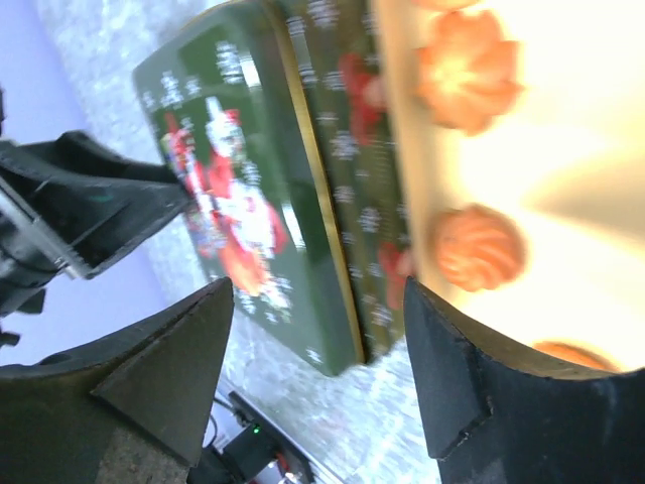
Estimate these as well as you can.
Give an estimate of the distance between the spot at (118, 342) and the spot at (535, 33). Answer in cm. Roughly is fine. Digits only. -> 15
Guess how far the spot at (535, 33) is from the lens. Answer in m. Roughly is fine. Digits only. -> 0.13
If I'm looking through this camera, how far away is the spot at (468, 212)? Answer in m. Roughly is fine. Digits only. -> 0.18
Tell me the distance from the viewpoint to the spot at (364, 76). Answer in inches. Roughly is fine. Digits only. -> 6
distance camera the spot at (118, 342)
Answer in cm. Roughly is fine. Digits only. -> 9
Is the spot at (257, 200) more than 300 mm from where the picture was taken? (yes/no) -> No.
